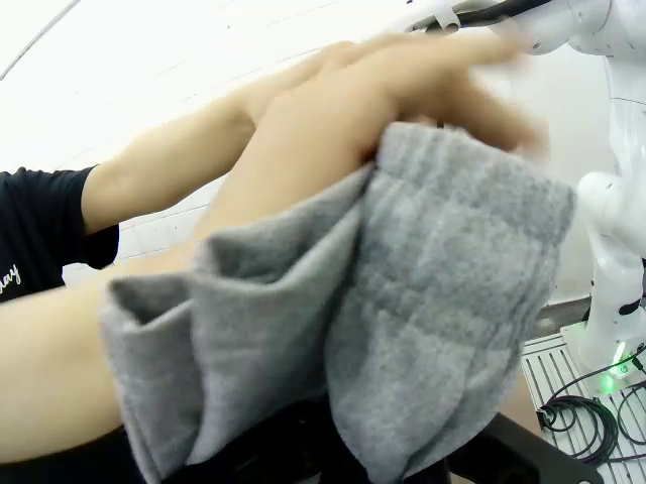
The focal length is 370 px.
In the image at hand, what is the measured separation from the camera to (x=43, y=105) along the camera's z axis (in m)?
1.681

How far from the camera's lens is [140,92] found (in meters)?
1.611

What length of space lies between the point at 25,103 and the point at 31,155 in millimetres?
365

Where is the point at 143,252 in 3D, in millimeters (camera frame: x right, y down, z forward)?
(-1046, 33, 1979)

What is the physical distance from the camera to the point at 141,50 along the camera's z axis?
4.978ft

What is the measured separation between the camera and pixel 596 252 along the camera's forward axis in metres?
0.537

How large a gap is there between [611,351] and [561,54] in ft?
4.250

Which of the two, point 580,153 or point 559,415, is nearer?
point 559,415

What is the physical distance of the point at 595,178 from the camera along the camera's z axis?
52.1 cm

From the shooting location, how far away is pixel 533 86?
1275mm

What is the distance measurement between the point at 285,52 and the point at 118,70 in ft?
2.994

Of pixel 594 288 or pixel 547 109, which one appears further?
pixel 547 109

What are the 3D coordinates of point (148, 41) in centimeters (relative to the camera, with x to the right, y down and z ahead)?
(-87.2, -103.6, 149.5)

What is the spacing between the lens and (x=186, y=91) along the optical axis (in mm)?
1597

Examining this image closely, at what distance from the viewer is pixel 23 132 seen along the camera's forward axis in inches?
69.80

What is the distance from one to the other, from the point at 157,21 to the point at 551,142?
1.952m

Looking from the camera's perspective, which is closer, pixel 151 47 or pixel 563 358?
pixel 563 358
